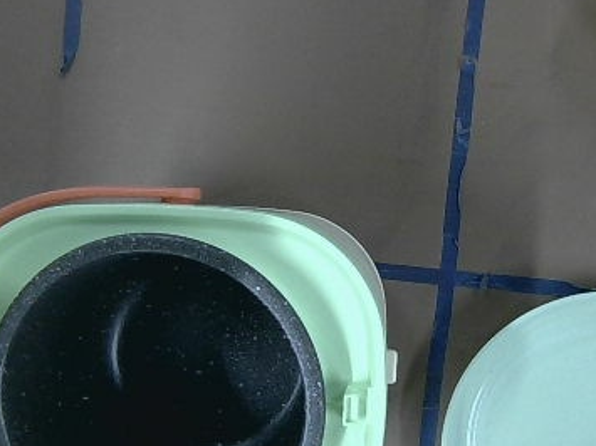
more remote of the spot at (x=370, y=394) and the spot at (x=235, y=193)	the spot at (x=235, y=193)
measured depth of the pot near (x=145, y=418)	42.7 centimeters
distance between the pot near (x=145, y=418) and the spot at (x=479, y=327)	20.4 centimeters
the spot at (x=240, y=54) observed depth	48.7 centimeters
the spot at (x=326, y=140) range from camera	48.1 centimeters
